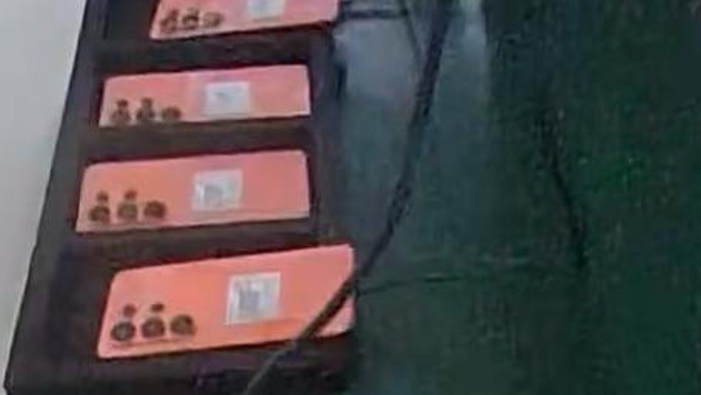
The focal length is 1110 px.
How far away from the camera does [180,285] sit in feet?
2.478

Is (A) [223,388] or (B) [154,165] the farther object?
(B) [154,165]

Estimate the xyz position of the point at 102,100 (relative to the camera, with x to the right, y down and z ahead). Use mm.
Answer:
(-203, -79, 920)

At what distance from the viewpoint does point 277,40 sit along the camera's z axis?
3.222ft

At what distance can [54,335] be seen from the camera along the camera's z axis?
749mm

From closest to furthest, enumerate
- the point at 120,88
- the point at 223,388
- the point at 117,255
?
the point at 223,388 < the point at 117,255 < the point at 120,88

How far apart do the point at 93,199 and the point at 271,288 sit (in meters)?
0.167

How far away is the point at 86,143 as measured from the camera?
870 mm

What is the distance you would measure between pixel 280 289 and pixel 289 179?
0.136m

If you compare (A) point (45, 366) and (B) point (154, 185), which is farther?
(B) point (154, 185)

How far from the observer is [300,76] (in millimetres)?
943

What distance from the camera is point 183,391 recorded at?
0.710 m

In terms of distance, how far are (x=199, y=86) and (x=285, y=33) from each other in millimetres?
96

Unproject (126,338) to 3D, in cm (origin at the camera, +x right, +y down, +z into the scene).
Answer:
(-14.6, 9.3, 73.5)

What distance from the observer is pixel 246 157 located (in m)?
0.861

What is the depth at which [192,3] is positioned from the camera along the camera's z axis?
3.297 ft

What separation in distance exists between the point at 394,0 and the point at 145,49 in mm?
220

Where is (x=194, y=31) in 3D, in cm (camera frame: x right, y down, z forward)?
(-13.6, -14.6, 98.1)

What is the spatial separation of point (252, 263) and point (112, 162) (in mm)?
157

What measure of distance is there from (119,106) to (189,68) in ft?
0.236

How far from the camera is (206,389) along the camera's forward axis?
0.707 meters

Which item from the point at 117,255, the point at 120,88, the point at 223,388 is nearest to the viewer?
the point at 223,388

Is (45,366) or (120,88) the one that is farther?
(120,88)
